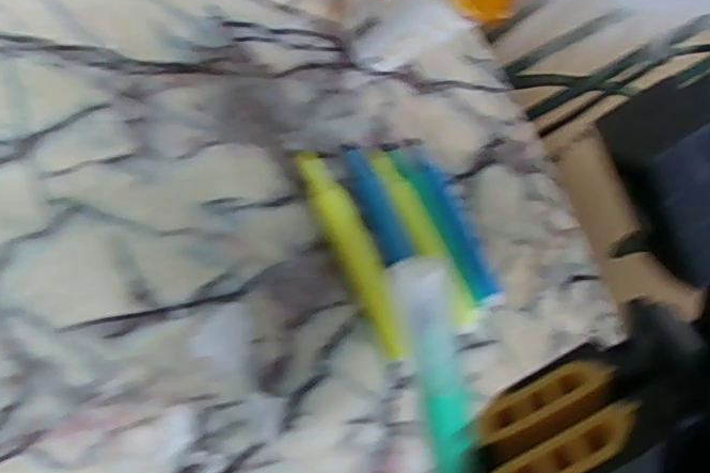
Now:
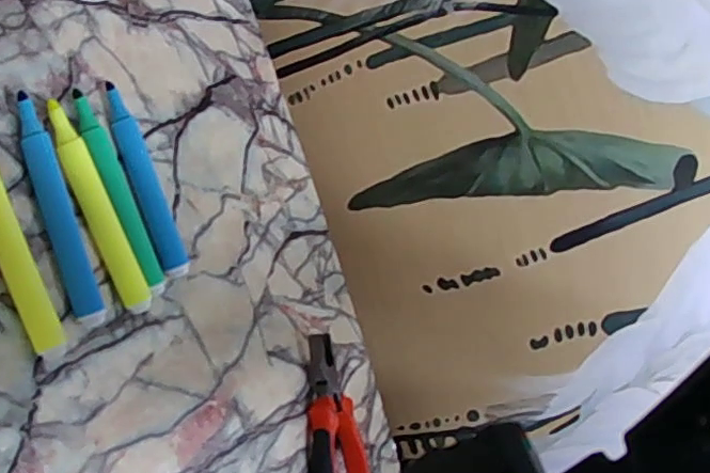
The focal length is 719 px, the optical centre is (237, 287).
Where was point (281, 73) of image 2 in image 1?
[540, 133]
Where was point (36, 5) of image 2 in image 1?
[342, 74]
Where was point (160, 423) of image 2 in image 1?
hidden
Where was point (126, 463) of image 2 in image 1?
hidden
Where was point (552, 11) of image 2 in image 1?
out of view
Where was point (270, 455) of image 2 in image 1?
hidden
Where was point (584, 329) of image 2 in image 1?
out of view
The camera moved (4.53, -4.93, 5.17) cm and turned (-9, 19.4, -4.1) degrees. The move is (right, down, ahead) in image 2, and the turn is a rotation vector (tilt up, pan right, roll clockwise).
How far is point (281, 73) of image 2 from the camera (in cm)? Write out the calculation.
Same point in image 1: (540, 133)
Lens distortion: too large to triangulate
Estimated depth ≈ 72.2 cm
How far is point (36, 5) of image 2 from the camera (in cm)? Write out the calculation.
Same point in image 1: (342, 74)
Lens distortion: too large to triangulate
Estimated depth ≈ 37.4 cm
